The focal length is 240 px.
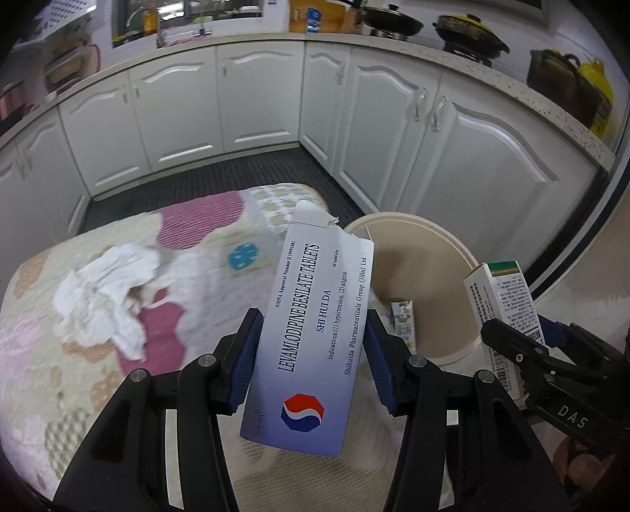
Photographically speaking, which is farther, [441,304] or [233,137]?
[233,137]

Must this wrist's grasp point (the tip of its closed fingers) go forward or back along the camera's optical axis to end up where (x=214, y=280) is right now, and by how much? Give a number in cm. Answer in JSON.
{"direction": "forward", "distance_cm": 9.4}

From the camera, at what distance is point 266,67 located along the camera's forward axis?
988mm

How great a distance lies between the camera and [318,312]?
0.105m

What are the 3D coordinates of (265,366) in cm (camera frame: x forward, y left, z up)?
(9.3, 1.9, -4.5)

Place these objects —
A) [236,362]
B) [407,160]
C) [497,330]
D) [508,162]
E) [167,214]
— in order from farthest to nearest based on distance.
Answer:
[407,160] > [508,162] > [167,214] > [497,330] > [236,362]

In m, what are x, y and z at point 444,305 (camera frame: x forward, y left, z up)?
(0.417, -0.256, -0.093)

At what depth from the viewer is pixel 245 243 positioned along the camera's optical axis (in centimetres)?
25.5

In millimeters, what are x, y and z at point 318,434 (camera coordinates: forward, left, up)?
(81, -2, -72)

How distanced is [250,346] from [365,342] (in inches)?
2.04

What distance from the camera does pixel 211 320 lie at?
20.0 centimetres

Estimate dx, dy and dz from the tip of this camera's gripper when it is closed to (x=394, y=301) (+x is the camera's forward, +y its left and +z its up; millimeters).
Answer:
(392, -185, -65)

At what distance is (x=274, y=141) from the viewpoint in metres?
1.388

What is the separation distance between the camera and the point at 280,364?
94 mm

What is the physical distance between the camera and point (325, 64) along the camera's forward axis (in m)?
0.879

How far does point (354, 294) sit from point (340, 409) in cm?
5.3

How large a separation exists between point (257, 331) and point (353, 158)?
3.300ft

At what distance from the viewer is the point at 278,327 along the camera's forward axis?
0.101m

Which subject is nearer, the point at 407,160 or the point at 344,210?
the point at 407,160

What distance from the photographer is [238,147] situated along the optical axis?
4.312ft

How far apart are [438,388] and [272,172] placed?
53.47 inches

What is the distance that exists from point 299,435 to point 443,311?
1.408 feet

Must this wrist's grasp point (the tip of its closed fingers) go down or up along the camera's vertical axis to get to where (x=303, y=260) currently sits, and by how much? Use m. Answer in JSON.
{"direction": "up", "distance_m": 0.033}

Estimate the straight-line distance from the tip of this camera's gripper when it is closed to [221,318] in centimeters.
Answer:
11.0

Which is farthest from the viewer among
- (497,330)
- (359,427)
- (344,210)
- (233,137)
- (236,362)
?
(233,137)

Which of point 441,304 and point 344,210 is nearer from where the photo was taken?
point 441,304

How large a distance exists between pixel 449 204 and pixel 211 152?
1.271 m
